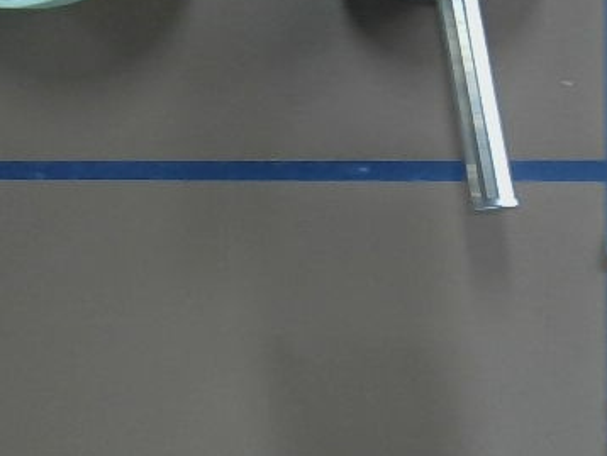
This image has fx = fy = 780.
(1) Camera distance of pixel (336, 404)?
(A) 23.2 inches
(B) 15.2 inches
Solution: B
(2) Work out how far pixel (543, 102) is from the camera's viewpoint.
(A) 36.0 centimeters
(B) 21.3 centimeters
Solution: A
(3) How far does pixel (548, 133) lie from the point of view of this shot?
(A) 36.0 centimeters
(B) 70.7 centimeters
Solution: A
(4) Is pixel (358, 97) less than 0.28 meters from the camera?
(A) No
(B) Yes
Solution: A
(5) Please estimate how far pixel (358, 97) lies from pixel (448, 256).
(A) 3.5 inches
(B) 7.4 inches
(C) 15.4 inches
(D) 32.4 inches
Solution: A
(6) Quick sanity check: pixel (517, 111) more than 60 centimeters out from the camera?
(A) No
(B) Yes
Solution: A
